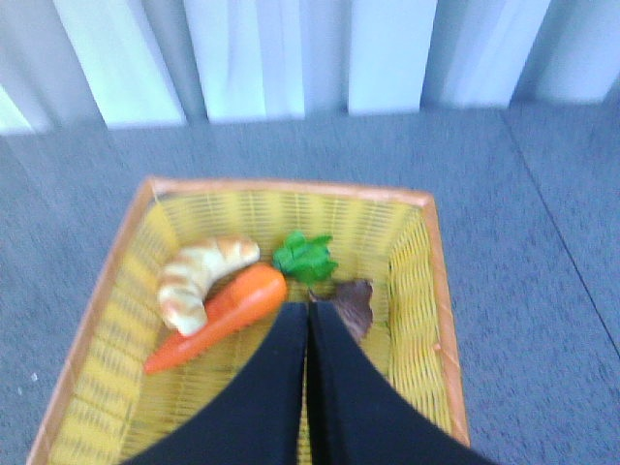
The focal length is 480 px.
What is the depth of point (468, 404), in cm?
40.7
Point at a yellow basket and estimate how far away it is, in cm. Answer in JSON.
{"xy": [108, 411], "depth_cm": 37.3}
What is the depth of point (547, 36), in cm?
60.2
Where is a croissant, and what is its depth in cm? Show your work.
Pixel: (205, 261)
Edge pixels: (163, 320), (232, 236)
Size in pixels = √((232 - 163)² + (320 - 236)²) = 109 px
Actual size ≈ 10.2 cm
Distance from the camera = focal length × actual size / size in pixels = 480 × 10.2 / 109 = 44.9 cm
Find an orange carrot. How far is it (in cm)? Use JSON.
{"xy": [257, 293], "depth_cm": 42.3}
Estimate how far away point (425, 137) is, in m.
0.60
